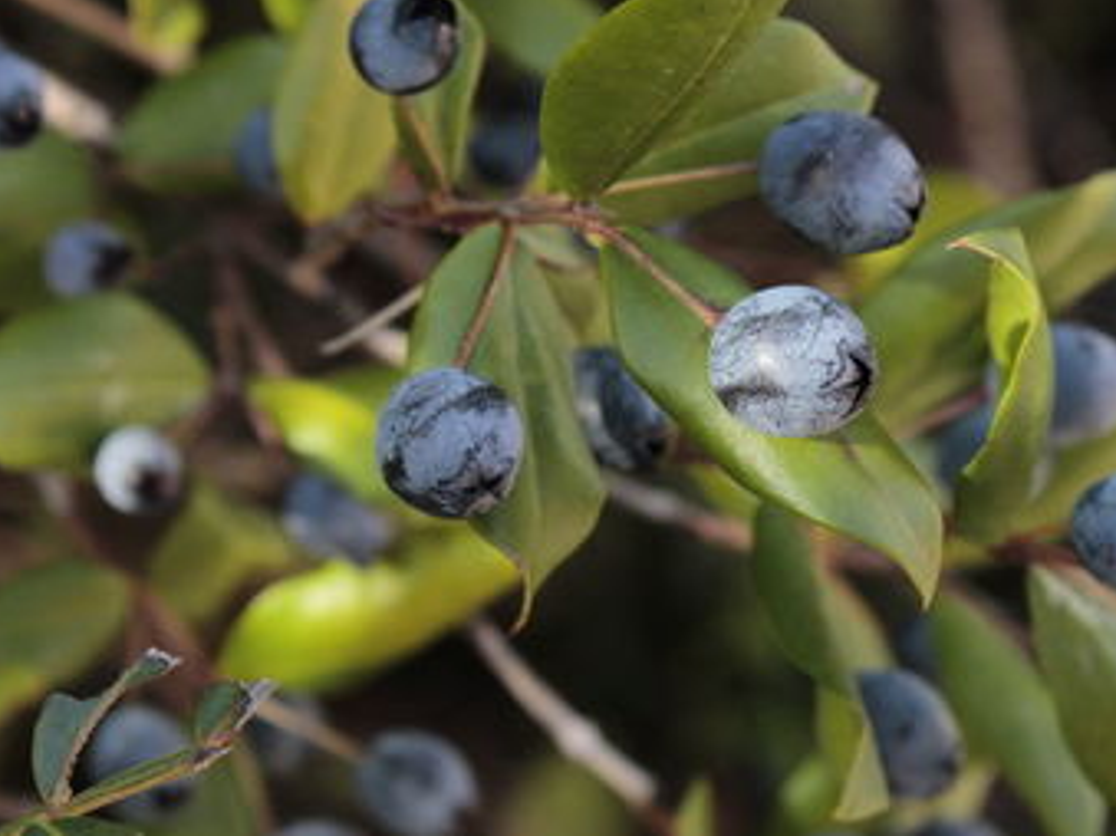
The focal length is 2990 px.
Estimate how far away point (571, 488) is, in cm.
15.6
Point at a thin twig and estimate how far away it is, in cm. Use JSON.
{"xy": [571, 729], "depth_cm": 20.4}
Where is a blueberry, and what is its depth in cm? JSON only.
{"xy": [791, 363], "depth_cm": 14.2}
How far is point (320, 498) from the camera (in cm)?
18.8
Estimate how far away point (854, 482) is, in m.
0.150
